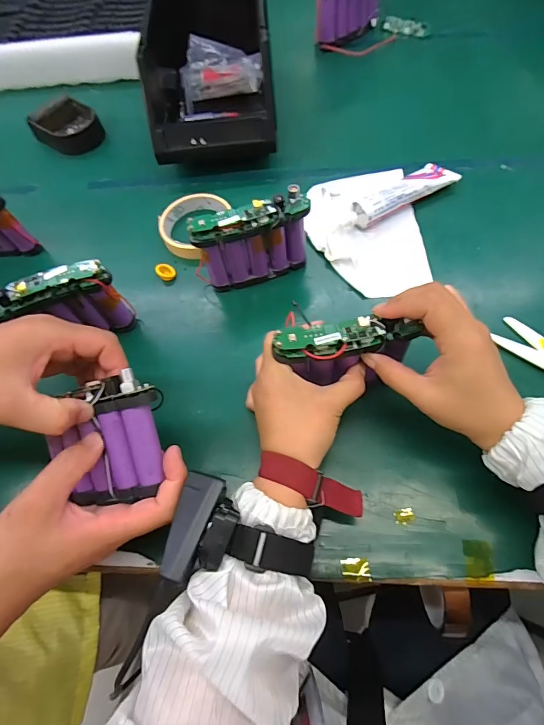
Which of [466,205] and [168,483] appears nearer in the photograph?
[168,483]

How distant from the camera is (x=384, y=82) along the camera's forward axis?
615mm

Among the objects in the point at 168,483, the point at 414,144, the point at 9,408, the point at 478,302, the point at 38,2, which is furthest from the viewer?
the point at 38,2

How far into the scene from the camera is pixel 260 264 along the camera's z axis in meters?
0.411

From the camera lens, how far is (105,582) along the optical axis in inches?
18.21

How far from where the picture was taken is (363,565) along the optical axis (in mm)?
298

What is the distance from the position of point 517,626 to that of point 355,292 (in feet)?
1.475

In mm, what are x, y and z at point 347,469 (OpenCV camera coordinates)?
(65, 93, 337)

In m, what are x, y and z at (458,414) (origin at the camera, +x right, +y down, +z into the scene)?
(0.130, 0.036, 0.270)

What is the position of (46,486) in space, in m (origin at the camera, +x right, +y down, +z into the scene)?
(-0.146, 0.080, 0.251)

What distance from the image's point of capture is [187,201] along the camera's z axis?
471mm

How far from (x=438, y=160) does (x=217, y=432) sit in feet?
1.485

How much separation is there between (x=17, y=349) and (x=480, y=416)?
315 millimetres

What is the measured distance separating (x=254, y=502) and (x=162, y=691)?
0.373 feet

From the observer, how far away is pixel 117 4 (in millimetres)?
657

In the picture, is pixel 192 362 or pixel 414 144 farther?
pixel 414 144

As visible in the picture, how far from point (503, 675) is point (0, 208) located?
2.437ft

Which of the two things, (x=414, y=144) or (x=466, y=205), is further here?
(x=414, y=144)

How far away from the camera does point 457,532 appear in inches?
11.96

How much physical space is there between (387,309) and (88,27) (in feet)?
2.380

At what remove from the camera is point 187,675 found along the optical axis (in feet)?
0.726

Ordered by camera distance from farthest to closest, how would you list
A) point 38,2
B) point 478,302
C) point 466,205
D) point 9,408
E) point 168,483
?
1. point 38,2
2. point 466,205
3. point 478,302
4. point 168,483
5. point 9,408

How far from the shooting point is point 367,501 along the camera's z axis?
0.320 meters
